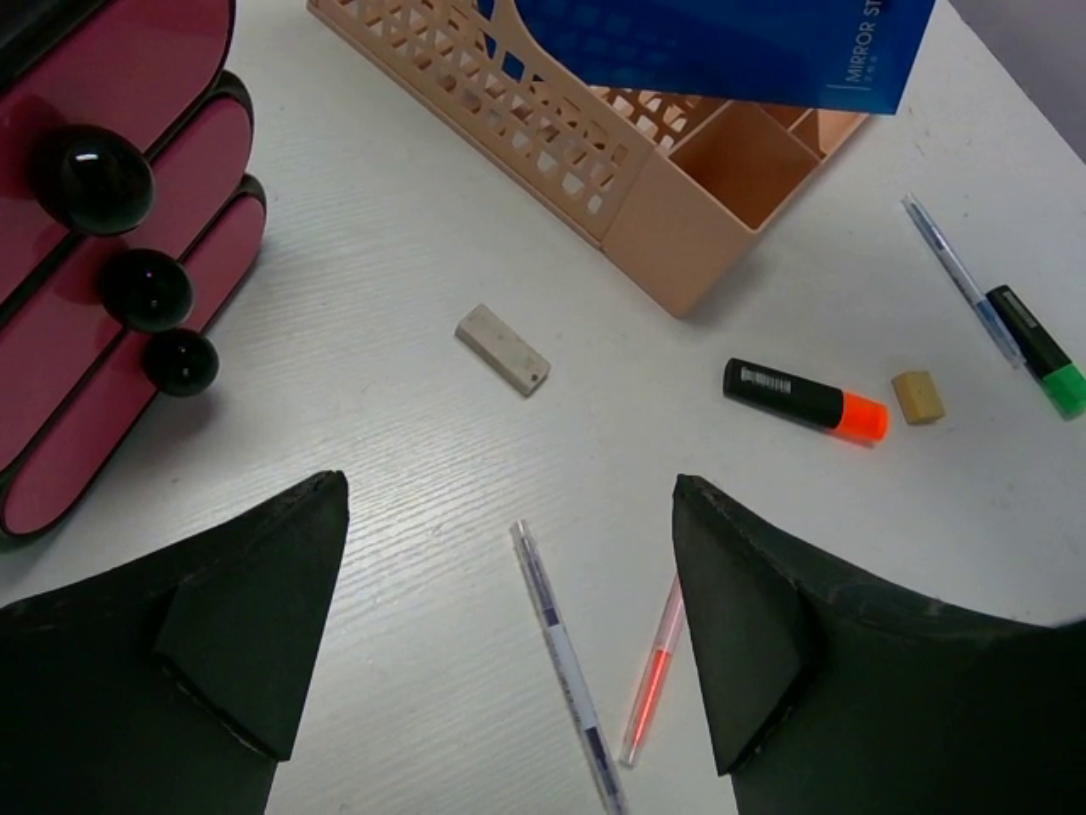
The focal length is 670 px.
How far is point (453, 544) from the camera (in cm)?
32.9
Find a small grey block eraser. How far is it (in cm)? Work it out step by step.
Pixel: (481, 330)
Edge pixels: (465, 316), (540, 382)
Size in the image = √((540 − 465)² + (382 − 316)²) = 100 px
Real size ≈ 5.5 cm
Distance from the camera = focal length × real size / size in the image = 670 × 5.5 / 100 = 36.9 cm
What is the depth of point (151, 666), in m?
0.075
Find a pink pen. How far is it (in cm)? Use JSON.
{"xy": [632, 746], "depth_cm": 31.1}
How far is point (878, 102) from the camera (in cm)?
35.3
